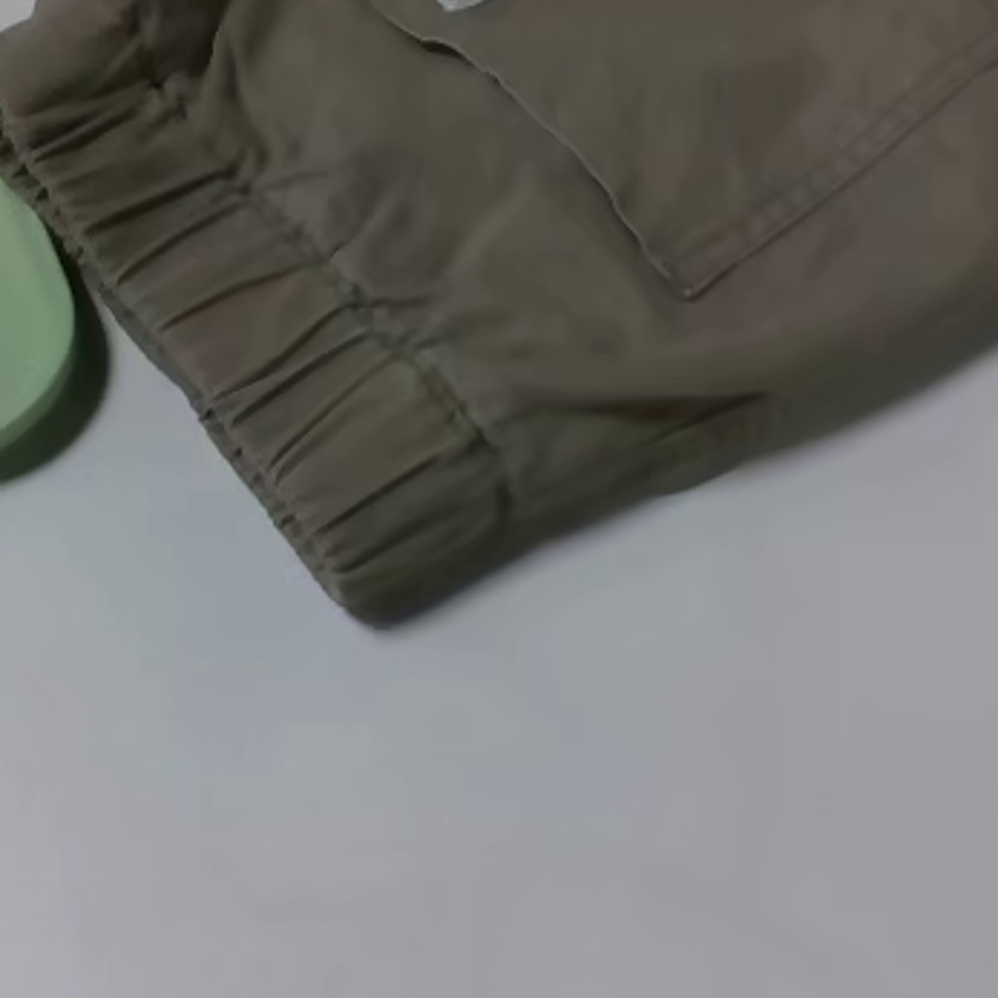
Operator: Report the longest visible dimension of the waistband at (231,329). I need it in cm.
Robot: 16.3 centimeters.
